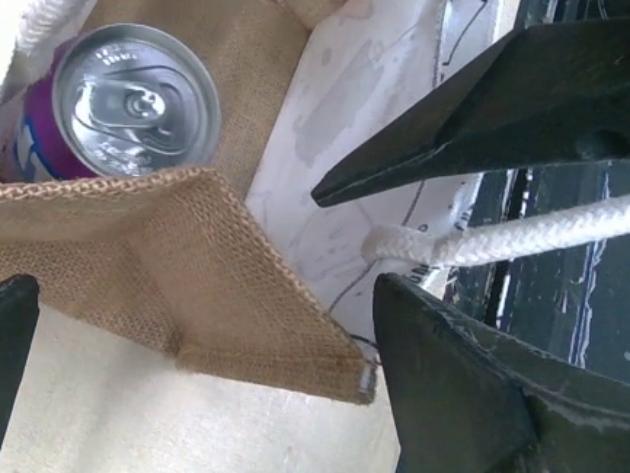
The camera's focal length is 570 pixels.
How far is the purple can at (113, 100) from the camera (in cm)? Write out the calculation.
Actual size ≈ 6.1 cm
Opposite edges: (24, 106), (217, 94)
Size in the image = sqrt((217 - 24)^2 + (106 - 94)^2) = 193 px
Distance from the camera = focal length * actual size / size in the image = 570 * 6.1 / 193 = 18.0 cm
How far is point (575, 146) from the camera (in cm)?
10.9
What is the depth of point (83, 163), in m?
0.16
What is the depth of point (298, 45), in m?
0.34
